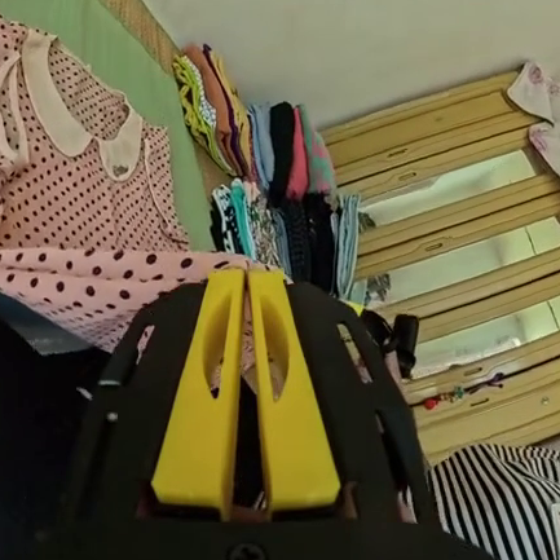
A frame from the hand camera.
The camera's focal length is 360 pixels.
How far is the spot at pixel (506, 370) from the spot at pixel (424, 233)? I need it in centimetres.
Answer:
76.5
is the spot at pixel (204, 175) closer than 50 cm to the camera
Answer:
No
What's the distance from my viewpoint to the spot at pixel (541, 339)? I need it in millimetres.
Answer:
1493
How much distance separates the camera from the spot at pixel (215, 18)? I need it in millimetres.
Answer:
1091
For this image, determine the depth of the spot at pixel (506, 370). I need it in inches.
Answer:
59.3
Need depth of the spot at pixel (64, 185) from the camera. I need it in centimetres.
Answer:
44.8
